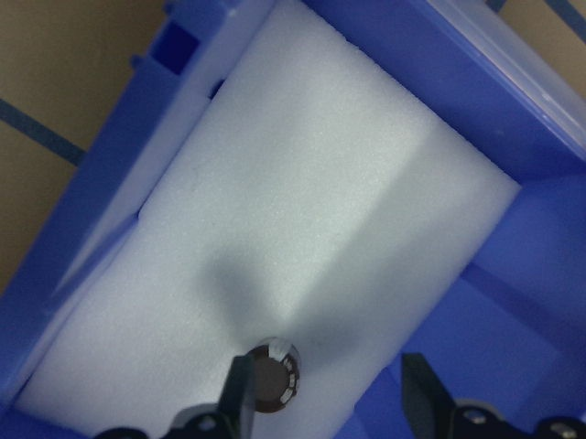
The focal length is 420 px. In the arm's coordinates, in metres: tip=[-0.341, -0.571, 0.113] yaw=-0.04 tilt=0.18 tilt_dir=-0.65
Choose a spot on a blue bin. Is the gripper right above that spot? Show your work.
Blue bin: pixel (513, 110)
Going straight down, the gripper lands at: (292, 289)
Error right in the picture ~ 0.099 m
Error up in the picture ~ 0.100 m
Picture right, in the arm's axes = (cos(yaw), sin(yaw)) = (cos(-0.04), sin(-0.04)) = (0.999, -0.040)
Picture up, in the arm's axes = (-sin(yaw), cos(yaw)) = (0.040, 0.999)
Move = error right * picture right + error up * picture up = 0.099 * (0.999, -0.040) + 0.100 * (0.040, 0.999) = (0.103, 0.096) m
Target = tip + move = (-0.341, -0.571) + (0.103, 0.096) = (-0.238, -0.475) m
Length of the move = sqrt(0.103**2 + 0.096**2) = 0.141 m
Lined up (within 0.02 m)? 0.141 >= 0.02, so no
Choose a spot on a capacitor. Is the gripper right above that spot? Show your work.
Capacitor: pixel (275, 375)
Going straight down, the gripper lands at: (292, 289)
Error right in the picture ~ -0.021 m
Error up in the picture ~ 0.013 m, after correcting for the viewing angle (in raw pixels, the point is below the landing spot)
Picture right, in the arm's axes = (cos(yaw), sin(yaw)) = (cos(-0.04), sin(-0.04)) = (0.999, -0.040)
Picture up, in the arm's axes = (-sin(yaw), cos(yaw)) = (0.040, 0.999)
Move = error right * picture right + error up * picture up = -0.021 * (0.999, -0.040) + 0.013 * (0.040, 0.999) = (-0.020, 0.014) m
Target = tip + move = (-0.341, -0.571) + (-0.020, 0.014) = (-0.361, -0.557) m
Length of the move = sqrt((-0.020)**2 + 0.014**2) = 0.024 m
Lined up (within 0.02 m)? 0.024 >= 0.02, so no
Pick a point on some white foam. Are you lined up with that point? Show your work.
White foam: pixel (302, 229)
Going straight down, the gripper lands at: (292, 289)
Error right in the picture ~ 0.007 m
Error up in the picture ~ 0.036 m
Picture right, in the arm's axes = (cos(yaw), sin(yaw)) = (cos(-0.04), sin(-0.04)) = (0.999, -0.040)
Picture up, in the arm's axes = (-sin(yaw), cos(yaw)) = (0.040, 0.999)
Move = error right * picture right + error up * picture up = 0.007 * (0.999, -0.040) + 0.036 * (0.040, 0.999) = (0.008, 0.036) m
Target = tip + move = (-0.341, -0.571) + (0.008, 0.036) = (-0.333, -0.535) m
Length of the move = sqrt(0.008**2 + 0.036**2) = 0.037 m
Lined up (within 0.02 m)? 0.037 >= 0.02, so no
